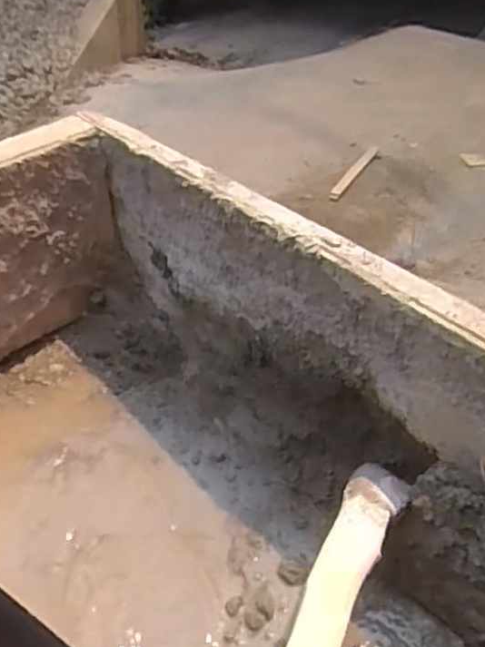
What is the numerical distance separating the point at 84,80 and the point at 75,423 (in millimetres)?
1568

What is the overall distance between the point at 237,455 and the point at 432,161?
3.532ft

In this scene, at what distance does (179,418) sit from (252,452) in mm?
125

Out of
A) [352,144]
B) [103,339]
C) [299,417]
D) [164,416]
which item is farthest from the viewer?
[352,144]

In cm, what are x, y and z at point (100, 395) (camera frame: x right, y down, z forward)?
(-21.6, 10.9, 103.3)

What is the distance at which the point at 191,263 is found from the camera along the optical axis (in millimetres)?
953

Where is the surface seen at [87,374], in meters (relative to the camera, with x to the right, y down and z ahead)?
(-0.243, 0.080, 1.068)

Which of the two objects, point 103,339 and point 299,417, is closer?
point 299,417

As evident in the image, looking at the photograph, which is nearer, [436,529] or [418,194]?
[436,529]

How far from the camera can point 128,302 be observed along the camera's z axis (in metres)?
1.13

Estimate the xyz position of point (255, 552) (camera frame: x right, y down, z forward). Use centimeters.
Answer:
(1.6, 28.1, 83.2)

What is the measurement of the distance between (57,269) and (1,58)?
1.32m

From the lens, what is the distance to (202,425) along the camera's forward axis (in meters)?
0.99

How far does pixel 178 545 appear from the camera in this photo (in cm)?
84.8

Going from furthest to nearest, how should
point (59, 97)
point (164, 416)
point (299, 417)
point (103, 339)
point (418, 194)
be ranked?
point (59, 97), point (418, 194), point (103, 339), point (164, 416), point (299, 417)

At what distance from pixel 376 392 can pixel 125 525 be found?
362 millimetres

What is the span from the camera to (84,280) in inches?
43.10

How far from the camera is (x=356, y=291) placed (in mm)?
728

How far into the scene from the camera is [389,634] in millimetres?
755

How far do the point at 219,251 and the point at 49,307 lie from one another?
0.34 metres

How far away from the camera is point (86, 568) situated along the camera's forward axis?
0.83 meters

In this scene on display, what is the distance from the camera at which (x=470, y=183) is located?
1.67 metres

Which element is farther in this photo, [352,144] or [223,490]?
[352,144]
